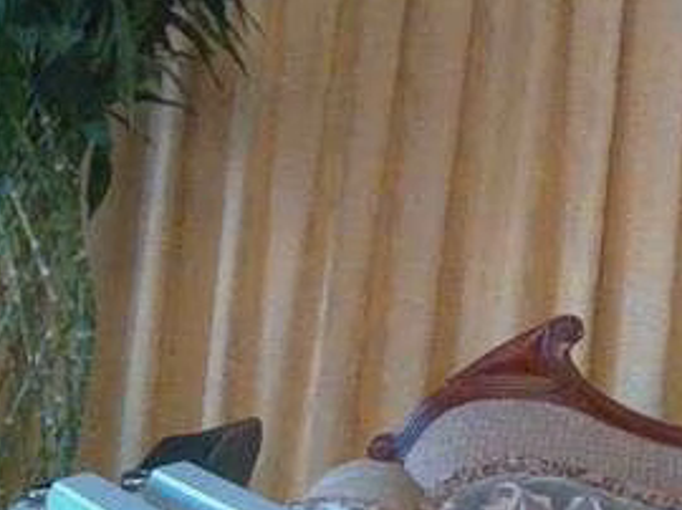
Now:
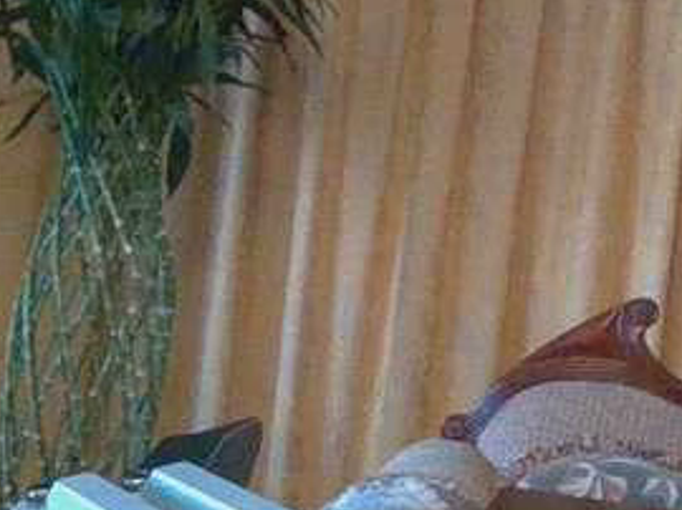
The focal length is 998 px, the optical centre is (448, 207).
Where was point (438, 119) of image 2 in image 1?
[365, 137]
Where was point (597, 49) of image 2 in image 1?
[524, 66]
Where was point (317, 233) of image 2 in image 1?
[243, 252]
